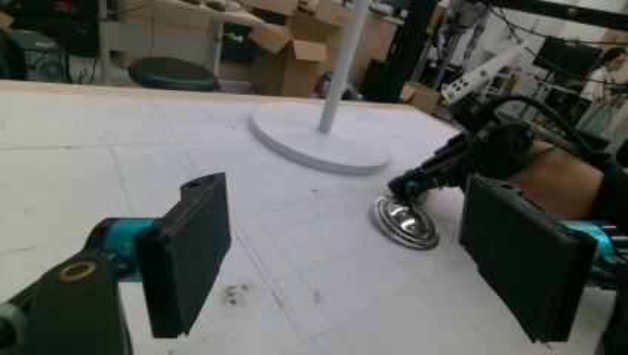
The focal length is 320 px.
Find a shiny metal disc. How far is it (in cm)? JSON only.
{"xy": [406, 225], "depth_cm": 31.2}
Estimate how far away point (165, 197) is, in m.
0.269
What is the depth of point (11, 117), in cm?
30.9
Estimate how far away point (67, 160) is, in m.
0.276
